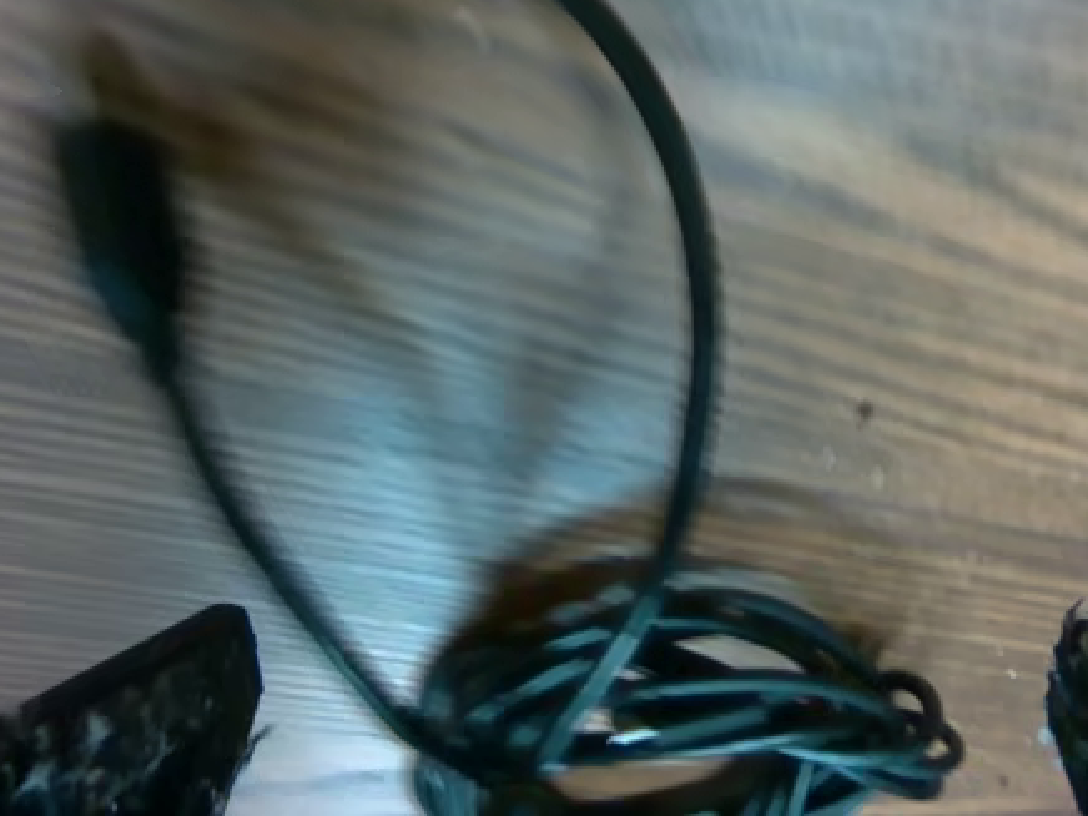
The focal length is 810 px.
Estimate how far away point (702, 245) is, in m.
0.143
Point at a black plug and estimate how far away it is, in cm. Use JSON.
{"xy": [111, 158], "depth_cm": 12.4}
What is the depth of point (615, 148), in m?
0.133
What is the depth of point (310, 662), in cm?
17.6
